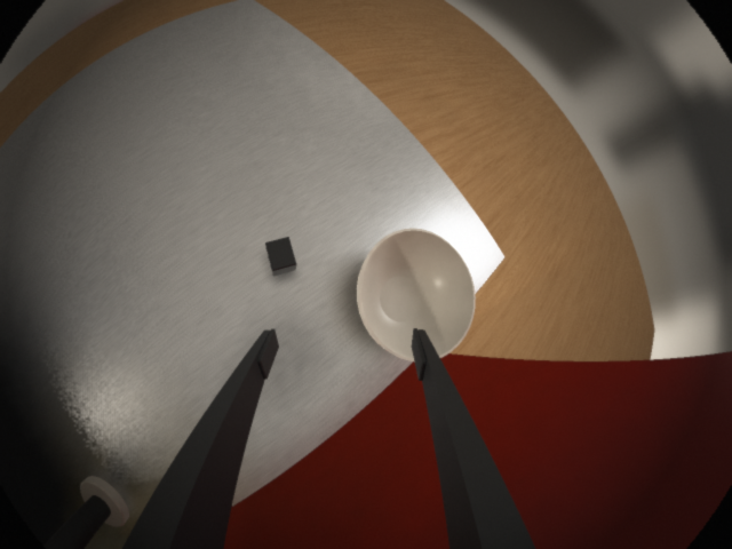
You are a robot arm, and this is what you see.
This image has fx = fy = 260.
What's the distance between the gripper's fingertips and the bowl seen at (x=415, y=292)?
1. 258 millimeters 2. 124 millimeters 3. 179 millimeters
1. 258 millimeters

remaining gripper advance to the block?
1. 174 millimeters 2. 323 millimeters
1. 174 millimeters

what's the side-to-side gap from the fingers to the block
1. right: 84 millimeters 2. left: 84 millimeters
2. left: 84 millimeters

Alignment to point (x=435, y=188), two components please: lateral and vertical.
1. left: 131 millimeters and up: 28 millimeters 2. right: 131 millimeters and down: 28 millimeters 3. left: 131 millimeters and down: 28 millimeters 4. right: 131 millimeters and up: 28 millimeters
4. right: 131 millimeters and up: 28 millimeters

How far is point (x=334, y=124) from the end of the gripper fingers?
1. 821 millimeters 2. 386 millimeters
2. 386 millimeters

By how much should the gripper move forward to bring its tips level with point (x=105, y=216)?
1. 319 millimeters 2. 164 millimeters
2. 164 millimeters

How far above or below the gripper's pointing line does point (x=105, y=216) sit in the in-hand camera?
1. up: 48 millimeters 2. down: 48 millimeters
1. up: 48 millimeters

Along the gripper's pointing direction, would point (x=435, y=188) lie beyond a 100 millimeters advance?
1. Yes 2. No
1. Yes

